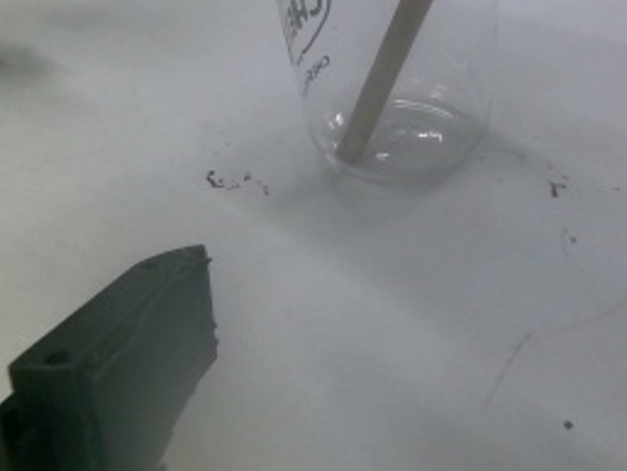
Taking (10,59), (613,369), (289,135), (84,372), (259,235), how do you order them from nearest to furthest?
(84,372) < (613,369) < (259,235) < (289,135) < (10,59)

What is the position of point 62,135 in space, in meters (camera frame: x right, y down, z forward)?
(-0.116, -0.047, 0.268)

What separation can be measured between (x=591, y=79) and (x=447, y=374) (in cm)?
17.7

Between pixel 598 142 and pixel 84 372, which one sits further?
pixel 598 142

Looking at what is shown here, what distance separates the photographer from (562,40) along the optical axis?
10.63 inches

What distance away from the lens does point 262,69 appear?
0.291 metres

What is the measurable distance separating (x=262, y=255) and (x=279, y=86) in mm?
117

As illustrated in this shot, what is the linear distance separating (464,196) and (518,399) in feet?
0.275

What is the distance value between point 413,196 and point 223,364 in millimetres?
92

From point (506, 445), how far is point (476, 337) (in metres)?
0.033

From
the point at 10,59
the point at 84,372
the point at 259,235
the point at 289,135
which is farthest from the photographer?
the point at 10,59

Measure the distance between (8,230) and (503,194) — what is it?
0.192 meters

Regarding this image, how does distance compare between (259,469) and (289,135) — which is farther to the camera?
(289,135)

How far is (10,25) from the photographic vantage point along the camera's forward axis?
14.67 inches

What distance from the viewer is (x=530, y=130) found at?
0.219m

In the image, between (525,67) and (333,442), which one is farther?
(525,67)

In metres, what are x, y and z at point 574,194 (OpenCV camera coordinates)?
(0.098, -0.016, 0.188)

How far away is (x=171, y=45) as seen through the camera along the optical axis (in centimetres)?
32.4

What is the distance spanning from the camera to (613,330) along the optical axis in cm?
14.6

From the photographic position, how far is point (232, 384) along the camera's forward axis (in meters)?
0.159

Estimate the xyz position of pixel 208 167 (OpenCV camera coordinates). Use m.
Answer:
(-0.043, -0.029, 0.235)

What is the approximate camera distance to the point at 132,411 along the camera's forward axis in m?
0.071

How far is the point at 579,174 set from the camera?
0.194 metres
